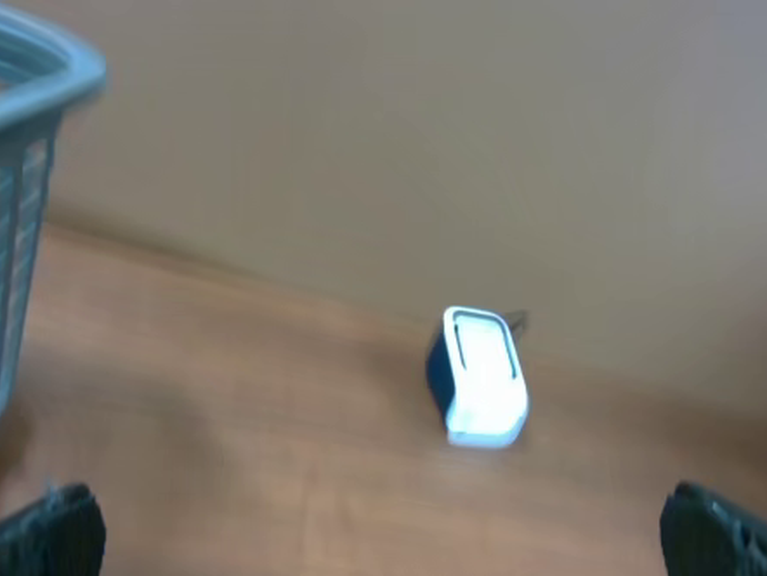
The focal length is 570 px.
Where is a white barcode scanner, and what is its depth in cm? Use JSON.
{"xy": [474, 372], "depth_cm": 59.1}
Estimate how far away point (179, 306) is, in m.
0.624
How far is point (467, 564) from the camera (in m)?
0.471
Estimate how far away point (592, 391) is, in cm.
78.6
